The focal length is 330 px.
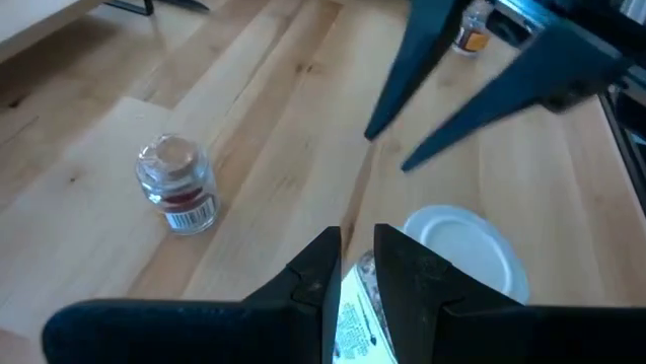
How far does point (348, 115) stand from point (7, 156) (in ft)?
0.857

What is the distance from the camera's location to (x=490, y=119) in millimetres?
131

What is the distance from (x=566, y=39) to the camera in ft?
0.355

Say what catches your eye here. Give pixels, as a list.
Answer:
- white round lid (459, 247)

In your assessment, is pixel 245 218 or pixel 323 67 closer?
pixel 245 218

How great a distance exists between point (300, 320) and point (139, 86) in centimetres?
31.8

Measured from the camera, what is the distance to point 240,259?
0.208 m

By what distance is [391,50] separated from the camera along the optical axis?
15.02 inches

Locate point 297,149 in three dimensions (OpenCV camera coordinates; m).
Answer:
(-0.021, -0.027, 0.270)

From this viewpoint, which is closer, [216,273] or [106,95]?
[216,273]

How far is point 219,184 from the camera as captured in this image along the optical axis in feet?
0.790

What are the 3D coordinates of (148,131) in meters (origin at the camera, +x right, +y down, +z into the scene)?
(-0.140, -0.041, 0.263)

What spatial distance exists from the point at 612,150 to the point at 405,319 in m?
0.364

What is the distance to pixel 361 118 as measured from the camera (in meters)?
0.302

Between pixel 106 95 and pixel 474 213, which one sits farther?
pixel 106 95

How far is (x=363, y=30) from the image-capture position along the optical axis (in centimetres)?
39.9

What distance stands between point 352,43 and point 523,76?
289 mm

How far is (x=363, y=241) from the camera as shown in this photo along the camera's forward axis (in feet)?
0.743
